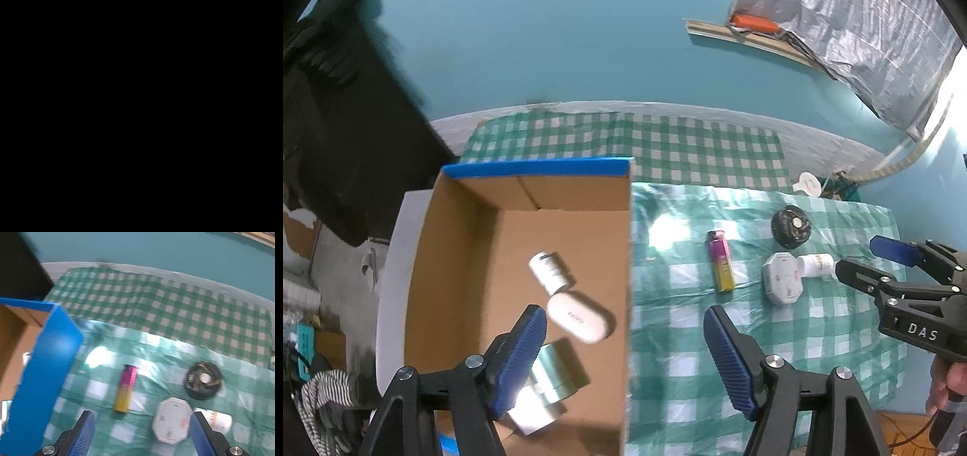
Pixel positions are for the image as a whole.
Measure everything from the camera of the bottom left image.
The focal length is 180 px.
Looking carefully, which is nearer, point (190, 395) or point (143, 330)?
point (190, 395)

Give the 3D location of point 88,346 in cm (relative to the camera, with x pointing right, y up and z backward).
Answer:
(-9.4, -0.2, -33.7)

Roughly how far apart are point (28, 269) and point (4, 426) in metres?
1.139

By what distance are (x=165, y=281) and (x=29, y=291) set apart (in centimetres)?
90.2

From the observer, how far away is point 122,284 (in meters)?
0.857

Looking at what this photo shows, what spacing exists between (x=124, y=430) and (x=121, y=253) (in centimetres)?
79.4

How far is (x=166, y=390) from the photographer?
278mm

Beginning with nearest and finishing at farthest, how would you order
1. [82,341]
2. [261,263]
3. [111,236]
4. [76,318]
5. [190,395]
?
[190,395]
[82,341]
[76,318]
[261,263]
[111,236]

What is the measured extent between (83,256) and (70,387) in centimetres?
84.5

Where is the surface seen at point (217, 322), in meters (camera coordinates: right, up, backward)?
(0.334, 0.101, -0.700)

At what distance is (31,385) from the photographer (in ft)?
0.734

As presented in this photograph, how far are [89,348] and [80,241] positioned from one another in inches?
29.12

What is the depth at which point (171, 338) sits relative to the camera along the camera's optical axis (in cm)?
69.7

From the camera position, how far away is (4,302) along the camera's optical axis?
1.034 ft

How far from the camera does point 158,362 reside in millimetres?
302

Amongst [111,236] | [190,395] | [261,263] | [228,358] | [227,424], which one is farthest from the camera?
[111,236]

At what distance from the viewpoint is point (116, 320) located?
2.517 feet

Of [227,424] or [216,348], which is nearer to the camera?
[227,424]

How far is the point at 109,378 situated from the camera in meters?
0.301

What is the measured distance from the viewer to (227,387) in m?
0.264

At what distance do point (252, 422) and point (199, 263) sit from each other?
0.652 metres

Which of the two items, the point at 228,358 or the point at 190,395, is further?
the point at 228,358

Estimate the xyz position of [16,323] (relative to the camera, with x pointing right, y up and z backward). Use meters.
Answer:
(-0.310, 0.065, -0.387)
